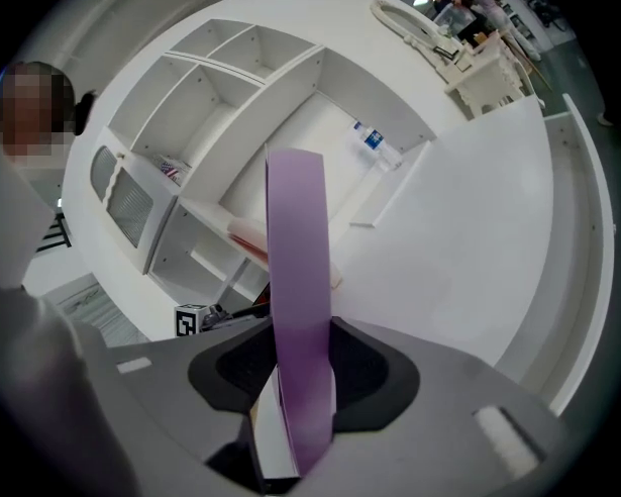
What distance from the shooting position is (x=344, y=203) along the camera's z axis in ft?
2.03

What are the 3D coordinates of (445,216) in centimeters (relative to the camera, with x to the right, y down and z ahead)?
(24.1, -5.5, 21.8)

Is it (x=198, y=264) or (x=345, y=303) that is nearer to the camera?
(x=345, y=303)

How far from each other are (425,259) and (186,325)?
0.43 m

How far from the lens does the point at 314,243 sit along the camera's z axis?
0.311 ft

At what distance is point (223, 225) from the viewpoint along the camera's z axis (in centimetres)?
39.4

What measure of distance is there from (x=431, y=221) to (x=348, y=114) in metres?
0.65

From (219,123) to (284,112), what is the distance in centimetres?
29.6

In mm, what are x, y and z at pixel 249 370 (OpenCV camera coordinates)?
(-32, 65, 65)

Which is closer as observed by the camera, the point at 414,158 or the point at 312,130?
the point at 414,158

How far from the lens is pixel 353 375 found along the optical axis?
6.7 centimetres

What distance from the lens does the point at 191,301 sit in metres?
0.40

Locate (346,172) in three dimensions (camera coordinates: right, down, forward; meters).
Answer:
(0.161, -0.334, 0.618)

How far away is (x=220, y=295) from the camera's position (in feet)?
1.28

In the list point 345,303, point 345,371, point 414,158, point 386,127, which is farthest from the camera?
point 386,127

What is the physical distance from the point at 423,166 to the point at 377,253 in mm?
324

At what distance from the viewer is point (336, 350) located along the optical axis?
85mm

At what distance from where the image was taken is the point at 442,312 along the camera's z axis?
0.15 meters

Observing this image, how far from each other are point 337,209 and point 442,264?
508 millimetres

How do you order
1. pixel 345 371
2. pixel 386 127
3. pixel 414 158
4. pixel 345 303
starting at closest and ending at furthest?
pixel 345 371
pixel 345 303
pixel 414 158
pixel 386 127

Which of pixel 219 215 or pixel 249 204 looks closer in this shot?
pixel 219 215

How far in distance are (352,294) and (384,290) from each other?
0.279ft

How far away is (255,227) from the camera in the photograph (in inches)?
14.68
